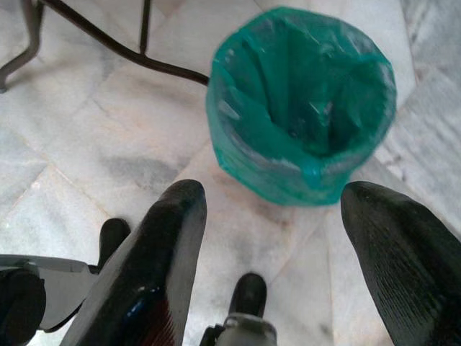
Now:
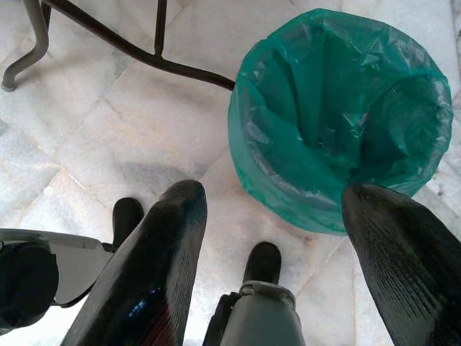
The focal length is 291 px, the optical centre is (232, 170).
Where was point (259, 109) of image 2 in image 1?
[230, 90]
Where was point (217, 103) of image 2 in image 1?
[198, 101]
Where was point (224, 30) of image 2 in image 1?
[204, 37]
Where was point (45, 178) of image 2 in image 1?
[33, 173]
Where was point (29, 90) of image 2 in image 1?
[19, 92]
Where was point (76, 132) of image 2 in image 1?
[65, 130]
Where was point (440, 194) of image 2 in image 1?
[404, 179]
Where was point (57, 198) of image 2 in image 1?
[45, 192]
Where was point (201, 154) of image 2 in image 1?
[183, 148]
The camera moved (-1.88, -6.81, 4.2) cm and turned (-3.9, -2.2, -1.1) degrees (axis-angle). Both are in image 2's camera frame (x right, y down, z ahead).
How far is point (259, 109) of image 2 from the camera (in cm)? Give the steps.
Match in image 1: (230, 90)
Lens distortion: small
Corrected for the turn = (230, 90) rotated by (3.9, 2.2, 1.1) degrees = (243, 68)
Parallax in y = 68 - 109 = -41 px
Pixels from centre = 68 - 170 = -102 px
Depth = (focal length * move down - pixels from centre * move ahead) / parallax = (291 * (-6.81) - (-102) * 4.2) / (-41) = (-1981.71 - (-428.4)) / (-41) = -1553.31 / (-41) = 37.9 cm
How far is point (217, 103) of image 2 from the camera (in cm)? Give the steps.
Match in image 1: (198, 101)
Lens distortion: small
Corrected for the turn = (198, 101) rotated by (3.9, 2.2, 1.1) degrees = (210, 79)
Parallax in y = 79 - 103 = -24 px
Pixels from centre = 79 - 170 = -91 px
Depth = (focal length * move down - pixels from centre * move ahead) / parallax = (291 * (-6.81) - (-91) * 4.2) / (-24) = (-1981.71 - (-382.2)) / (-24) = -1599.51 / (-24) = 66.6 cm
